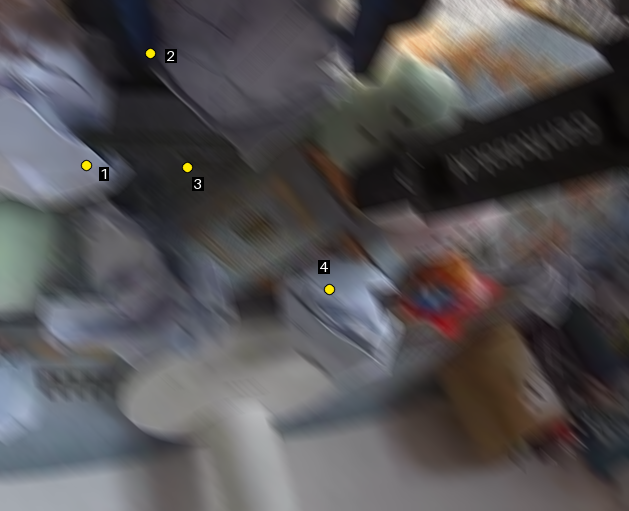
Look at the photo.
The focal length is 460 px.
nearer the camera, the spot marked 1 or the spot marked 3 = the spot marked 1
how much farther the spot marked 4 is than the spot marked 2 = 0.110 m
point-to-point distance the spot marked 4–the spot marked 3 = 0.086 m
